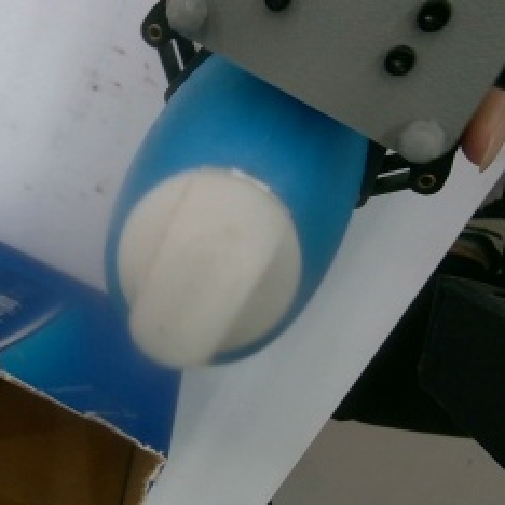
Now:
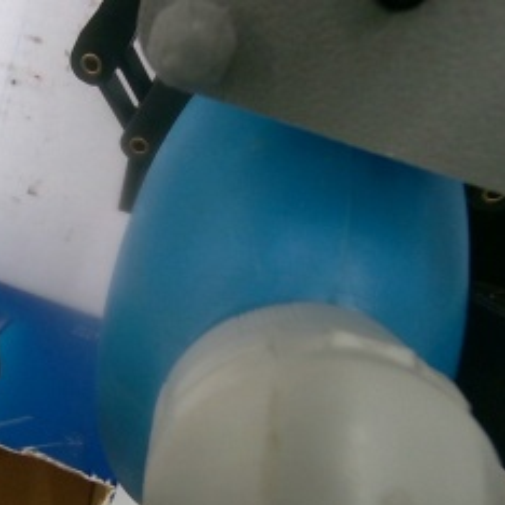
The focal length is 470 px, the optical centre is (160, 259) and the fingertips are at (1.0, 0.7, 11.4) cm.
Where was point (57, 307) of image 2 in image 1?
[107, 298]
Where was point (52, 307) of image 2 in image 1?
[104, 298]
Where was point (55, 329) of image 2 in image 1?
[108, 315]
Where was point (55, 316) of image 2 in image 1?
[106, 306]
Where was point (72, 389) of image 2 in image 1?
[125, 370]
